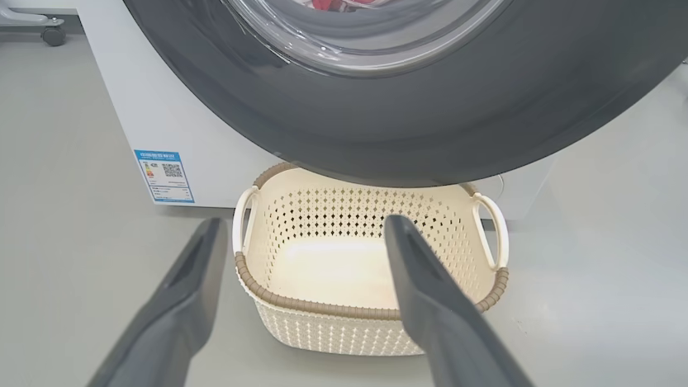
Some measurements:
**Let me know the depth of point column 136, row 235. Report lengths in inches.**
About 23.2 in

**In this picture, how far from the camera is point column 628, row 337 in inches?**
About 21.5 in

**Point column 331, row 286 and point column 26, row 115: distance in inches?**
About 29.3 in

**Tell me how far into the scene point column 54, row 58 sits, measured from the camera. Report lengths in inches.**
About 36.9 in

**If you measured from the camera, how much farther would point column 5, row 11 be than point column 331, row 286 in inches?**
About 14.5 in

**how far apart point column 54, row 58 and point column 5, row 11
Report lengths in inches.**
About 7.3 in

